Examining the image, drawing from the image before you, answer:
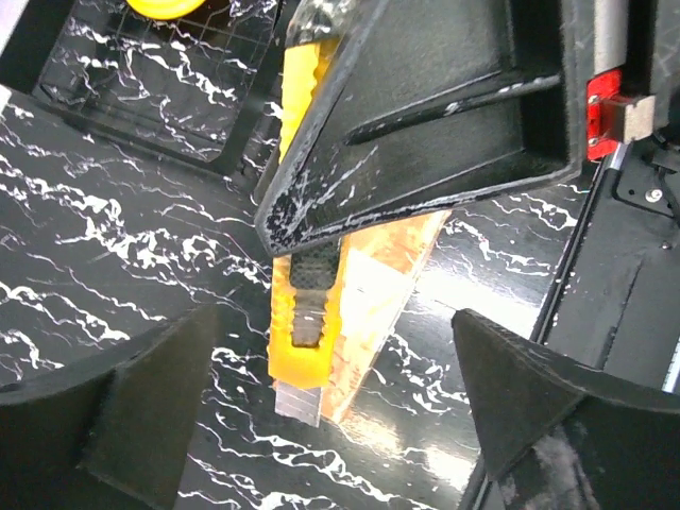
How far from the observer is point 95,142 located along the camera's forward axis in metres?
0.514

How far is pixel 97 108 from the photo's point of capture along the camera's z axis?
51.9cm

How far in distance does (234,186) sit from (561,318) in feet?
1.284

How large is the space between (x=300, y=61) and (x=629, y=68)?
7.5 cm

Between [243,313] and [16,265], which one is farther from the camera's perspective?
[16,265]

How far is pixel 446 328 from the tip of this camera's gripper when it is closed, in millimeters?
322

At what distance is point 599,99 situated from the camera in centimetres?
9.3

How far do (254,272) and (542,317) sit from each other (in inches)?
12.50

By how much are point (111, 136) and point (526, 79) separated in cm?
54.5

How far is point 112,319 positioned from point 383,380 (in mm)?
322

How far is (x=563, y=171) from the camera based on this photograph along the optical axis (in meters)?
0.100

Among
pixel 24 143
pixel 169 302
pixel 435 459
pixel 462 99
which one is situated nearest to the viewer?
pixel 462 99

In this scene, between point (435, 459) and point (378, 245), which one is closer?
point (378, 245)

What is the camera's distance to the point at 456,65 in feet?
0.322

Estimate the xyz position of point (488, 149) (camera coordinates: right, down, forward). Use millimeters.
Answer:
(39, -29, 110)

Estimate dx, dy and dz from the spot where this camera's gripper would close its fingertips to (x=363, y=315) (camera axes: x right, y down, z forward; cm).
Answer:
(2.3, 3.3, 23.4)

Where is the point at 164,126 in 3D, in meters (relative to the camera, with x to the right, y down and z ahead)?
(-0.218, -0.162, 0.506)

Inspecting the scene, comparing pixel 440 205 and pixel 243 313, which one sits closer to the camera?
pixel 440 205

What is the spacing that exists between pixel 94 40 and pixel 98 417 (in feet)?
2.022

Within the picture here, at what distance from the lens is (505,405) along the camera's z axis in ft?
0.340

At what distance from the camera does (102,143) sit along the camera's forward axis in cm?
51.3

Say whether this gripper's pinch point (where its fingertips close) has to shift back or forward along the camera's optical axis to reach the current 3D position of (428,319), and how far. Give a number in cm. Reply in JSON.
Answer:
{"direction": "forward", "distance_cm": 29.9}

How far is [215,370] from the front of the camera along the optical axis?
0.464 metres

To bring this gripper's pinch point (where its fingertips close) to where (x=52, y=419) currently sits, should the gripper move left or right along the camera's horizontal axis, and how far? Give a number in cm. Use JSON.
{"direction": "left", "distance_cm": 4.3}

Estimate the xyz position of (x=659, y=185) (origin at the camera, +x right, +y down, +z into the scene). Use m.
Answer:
(0.333, -0.077, 0.429)

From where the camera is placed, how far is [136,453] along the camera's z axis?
90mm

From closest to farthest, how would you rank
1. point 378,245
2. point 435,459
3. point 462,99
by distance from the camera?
point 462,99 < point 378,245 < point 435,459
